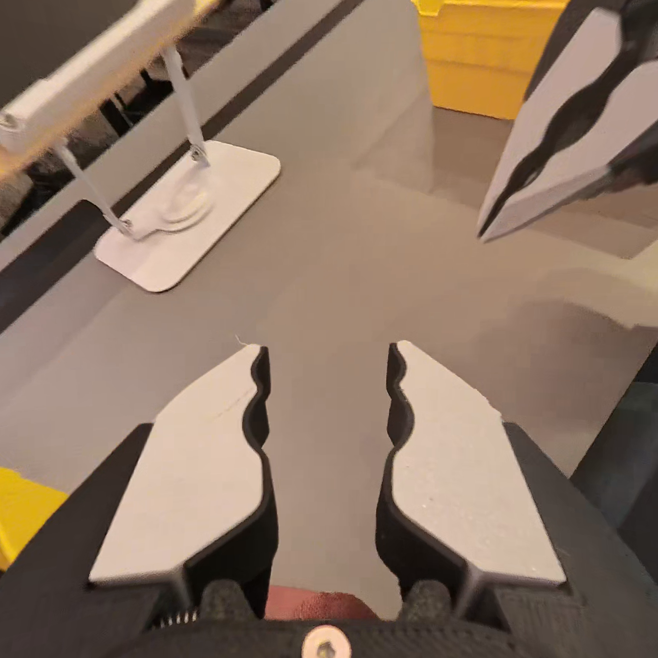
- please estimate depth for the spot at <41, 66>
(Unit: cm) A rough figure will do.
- It's about 34 cm away.
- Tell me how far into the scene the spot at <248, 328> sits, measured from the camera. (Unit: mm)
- About 382 mm from the camera.
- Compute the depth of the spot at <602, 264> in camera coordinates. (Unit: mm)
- Roughly 319 mm.
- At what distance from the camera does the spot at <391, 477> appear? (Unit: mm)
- 74 mm.
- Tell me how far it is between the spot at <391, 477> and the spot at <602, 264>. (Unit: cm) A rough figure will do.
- I get 33 cm.
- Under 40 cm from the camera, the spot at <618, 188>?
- yes
